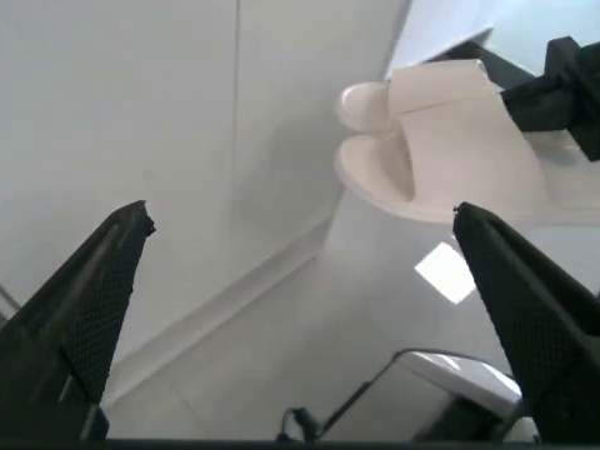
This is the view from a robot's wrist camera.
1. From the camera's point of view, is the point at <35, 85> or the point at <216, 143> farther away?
the point at <216, 143>
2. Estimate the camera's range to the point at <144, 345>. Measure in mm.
503 mm
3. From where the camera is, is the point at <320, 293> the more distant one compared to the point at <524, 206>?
yes
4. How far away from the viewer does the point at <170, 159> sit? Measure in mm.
326 mm
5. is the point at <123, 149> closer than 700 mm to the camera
yes
